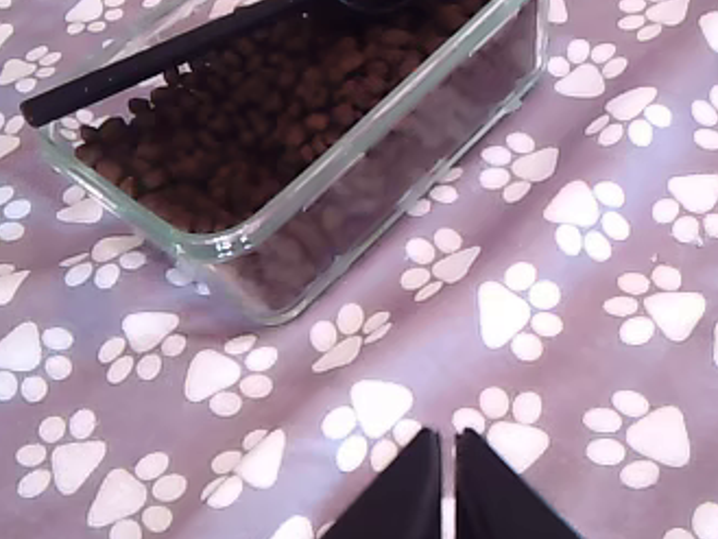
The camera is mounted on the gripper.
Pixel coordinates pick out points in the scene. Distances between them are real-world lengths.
Kindly provide the distance between point (655, 90) and point (354, 208).
12.7 cm.
How far back from the lens is point (193, 223)?
32.0 cm.
Tell me how far into the scene point (49, 358) sits, measured from the camera.
37.8 cm.
Determine the additional camera distance of point (354, 208) over point (415, 483).
24.0 cm.
